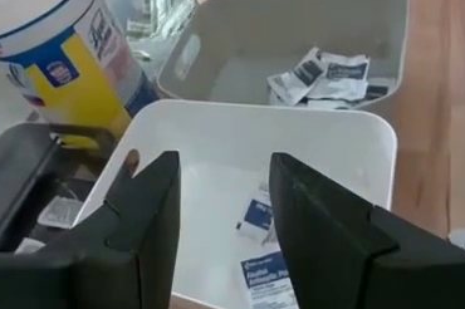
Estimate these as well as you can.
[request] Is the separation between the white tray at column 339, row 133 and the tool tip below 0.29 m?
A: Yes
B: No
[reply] A
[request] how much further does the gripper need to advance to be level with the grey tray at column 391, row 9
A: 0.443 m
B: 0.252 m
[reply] B
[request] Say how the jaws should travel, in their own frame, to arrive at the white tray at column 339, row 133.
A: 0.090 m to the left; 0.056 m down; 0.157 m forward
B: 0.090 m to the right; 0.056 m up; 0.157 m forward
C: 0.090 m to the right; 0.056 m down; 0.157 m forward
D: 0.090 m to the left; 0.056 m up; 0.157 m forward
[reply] C
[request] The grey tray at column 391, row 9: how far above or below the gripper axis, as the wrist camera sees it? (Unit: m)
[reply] 0.016 m up
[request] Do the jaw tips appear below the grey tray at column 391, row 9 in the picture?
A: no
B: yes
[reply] B
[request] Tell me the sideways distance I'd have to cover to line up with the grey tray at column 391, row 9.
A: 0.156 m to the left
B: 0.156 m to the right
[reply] B
